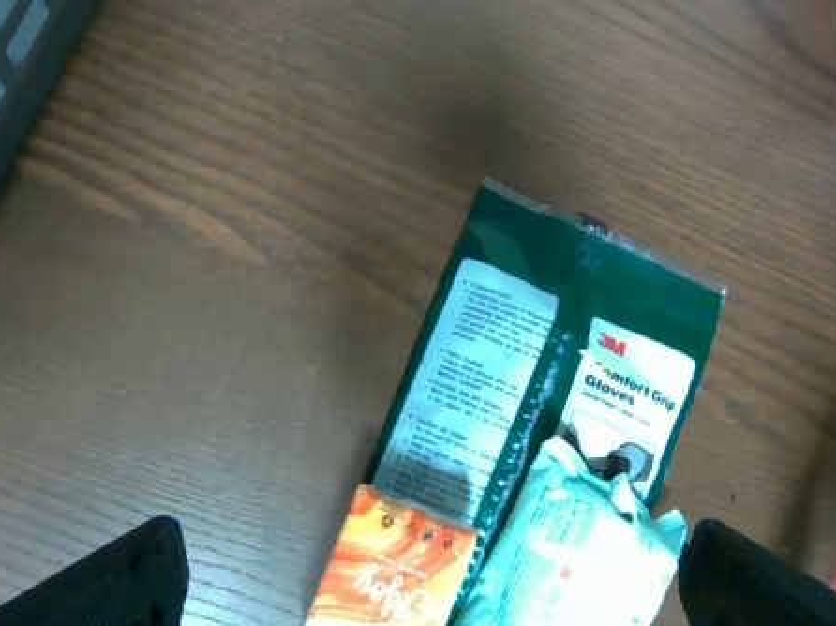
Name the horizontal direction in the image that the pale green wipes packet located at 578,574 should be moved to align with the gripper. Left.
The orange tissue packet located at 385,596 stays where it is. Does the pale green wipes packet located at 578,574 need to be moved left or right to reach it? Left.
